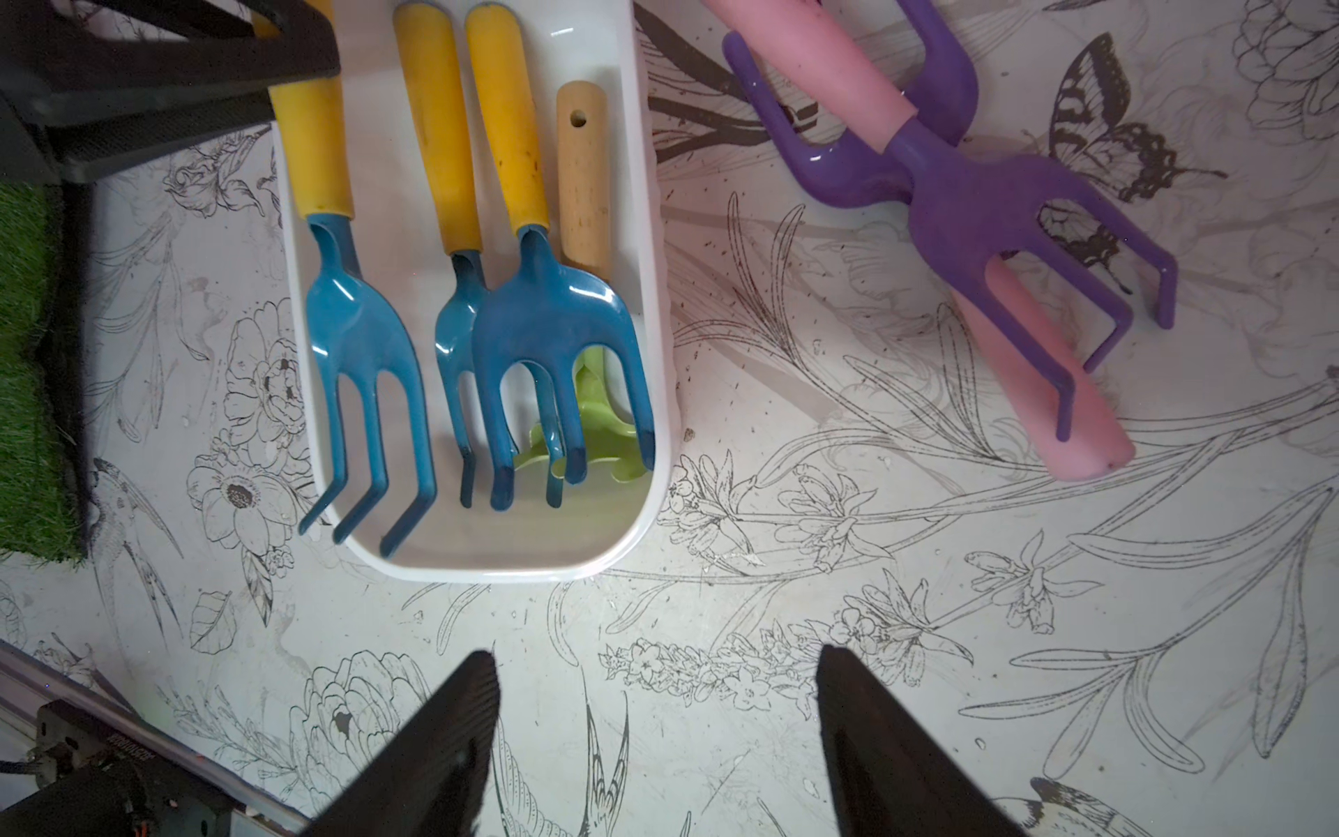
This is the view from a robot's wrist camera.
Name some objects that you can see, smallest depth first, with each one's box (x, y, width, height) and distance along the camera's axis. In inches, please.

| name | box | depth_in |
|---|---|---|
| blue hand rake | [271, 78, 166, 480] | 7.8 |
| blue hand rake | [466, 4, 189, 507] | 8.2 |
| blue hand rake | [393, 2, 170, 506] | 8.3 |

